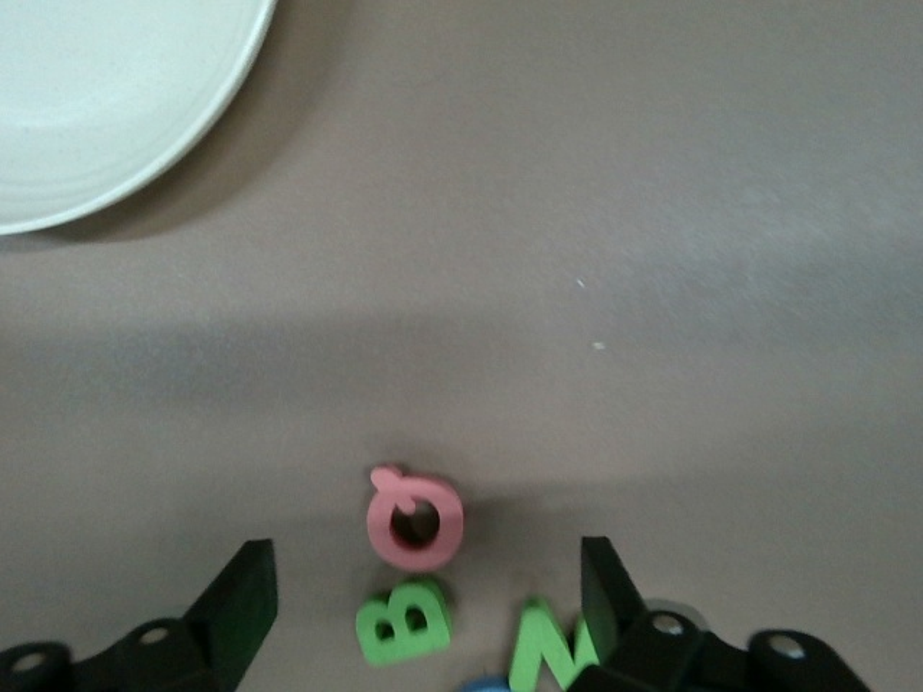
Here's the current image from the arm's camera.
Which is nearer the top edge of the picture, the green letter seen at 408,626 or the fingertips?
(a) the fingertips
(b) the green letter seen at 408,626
a

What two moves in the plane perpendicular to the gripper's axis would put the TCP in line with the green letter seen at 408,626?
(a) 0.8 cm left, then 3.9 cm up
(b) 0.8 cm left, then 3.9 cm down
b

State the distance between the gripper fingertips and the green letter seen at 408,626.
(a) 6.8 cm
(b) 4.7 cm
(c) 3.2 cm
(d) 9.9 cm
b

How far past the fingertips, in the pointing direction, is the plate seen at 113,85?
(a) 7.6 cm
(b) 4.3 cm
b

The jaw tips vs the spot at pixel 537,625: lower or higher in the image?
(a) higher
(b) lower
a

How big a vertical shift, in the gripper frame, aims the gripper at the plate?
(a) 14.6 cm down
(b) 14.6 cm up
b

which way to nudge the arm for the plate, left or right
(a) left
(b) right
a

